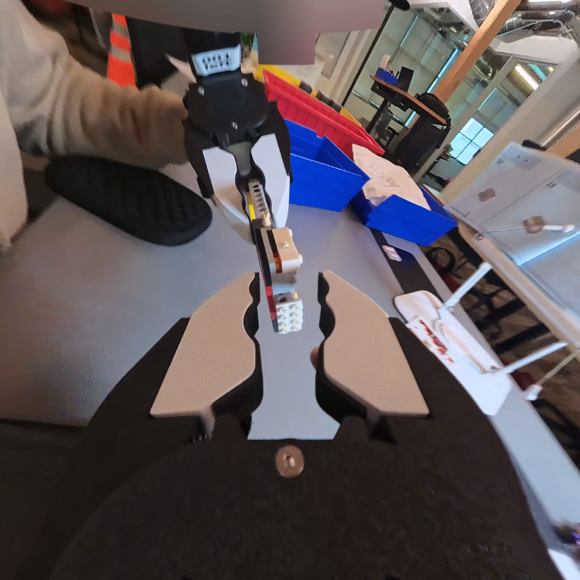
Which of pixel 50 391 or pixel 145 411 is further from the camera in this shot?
pixel 50 391

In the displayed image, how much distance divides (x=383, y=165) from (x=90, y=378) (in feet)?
2.695

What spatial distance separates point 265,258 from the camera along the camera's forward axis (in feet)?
0.464

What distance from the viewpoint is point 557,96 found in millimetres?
3528

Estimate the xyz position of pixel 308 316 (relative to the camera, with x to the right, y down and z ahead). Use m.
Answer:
(0.025, 0.036, 0.331)

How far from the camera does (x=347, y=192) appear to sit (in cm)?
56.9

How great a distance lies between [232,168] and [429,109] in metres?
3.388

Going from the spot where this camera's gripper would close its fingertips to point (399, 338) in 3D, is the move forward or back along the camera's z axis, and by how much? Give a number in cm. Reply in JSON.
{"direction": "back", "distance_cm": 6.0}

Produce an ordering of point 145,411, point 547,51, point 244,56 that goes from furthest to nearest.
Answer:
1. point 547,51
2. point 244,56
3. point 145,411

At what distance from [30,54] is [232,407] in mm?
394

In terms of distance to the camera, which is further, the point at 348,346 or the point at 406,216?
the point at 406,216

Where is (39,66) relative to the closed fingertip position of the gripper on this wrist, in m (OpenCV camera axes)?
(-0.256, -0.220, 0.104)

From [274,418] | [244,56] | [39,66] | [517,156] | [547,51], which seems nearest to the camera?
[274,418]

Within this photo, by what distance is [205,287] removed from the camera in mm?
286

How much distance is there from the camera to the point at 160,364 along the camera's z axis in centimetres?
7.5

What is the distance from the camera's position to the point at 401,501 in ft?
0.144

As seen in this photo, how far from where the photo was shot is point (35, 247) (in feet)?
0.748

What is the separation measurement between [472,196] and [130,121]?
0.523 metres

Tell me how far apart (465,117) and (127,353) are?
650.4 centimetres

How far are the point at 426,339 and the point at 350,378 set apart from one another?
41.3cm

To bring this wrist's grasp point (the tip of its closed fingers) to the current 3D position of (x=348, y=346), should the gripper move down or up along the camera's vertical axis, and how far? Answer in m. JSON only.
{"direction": "down", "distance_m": 0.027}

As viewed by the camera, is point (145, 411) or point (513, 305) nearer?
point (145, 411)

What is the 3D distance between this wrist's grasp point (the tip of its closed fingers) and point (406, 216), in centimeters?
60.6

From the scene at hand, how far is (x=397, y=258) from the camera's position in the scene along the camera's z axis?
0.593 m

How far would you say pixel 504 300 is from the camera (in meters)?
2.993

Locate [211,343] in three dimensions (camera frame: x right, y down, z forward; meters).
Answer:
(-0.027, 0.018, 0.082)

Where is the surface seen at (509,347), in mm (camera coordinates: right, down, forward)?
(1467, 383, 1628)
